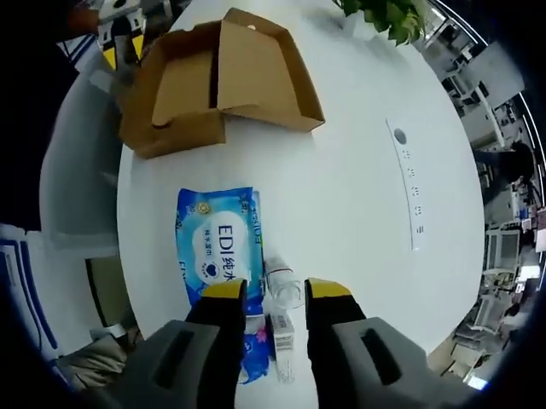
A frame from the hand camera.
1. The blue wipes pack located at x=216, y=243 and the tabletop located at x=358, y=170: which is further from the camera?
the tabletop
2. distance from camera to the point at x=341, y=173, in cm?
28.7 cm
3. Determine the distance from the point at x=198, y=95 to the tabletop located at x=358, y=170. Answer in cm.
33.3 cm
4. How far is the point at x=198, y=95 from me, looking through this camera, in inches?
11.1 in
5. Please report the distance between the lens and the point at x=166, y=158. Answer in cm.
26.2 cm
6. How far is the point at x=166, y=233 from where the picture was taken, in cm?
24.6 cm
